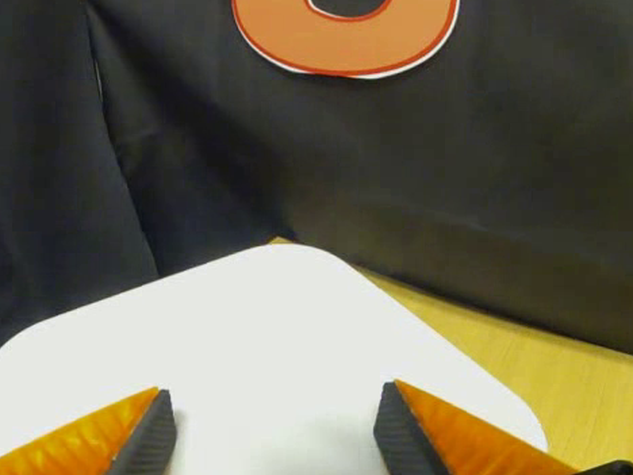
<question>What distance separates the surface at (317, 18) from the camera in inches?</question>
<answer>14.9</answer>
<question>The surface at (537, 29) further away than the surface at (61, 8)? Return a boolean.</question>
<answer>False</answer>
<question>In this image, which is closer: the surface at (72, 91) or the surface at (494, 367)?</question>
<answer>surface at (494, 367)</answer>
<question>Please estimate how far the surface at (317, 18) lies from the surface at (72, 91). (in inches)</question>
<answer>16.3</answer>
